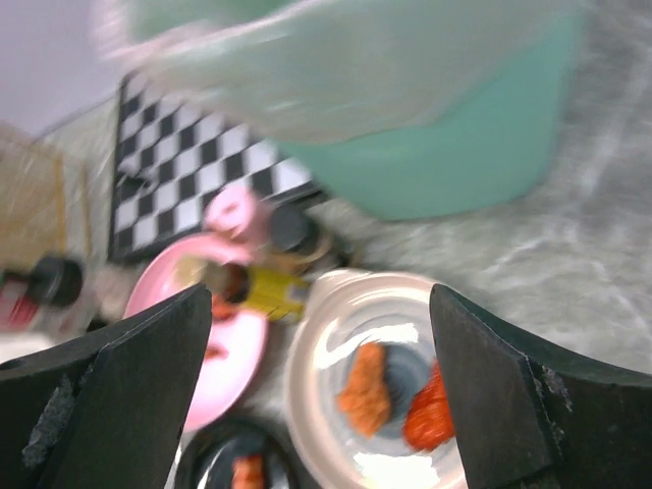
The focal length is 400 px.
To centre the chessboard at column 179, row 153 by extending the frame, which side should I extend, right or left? Left
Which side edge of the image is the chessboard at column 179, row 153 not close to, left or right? Right
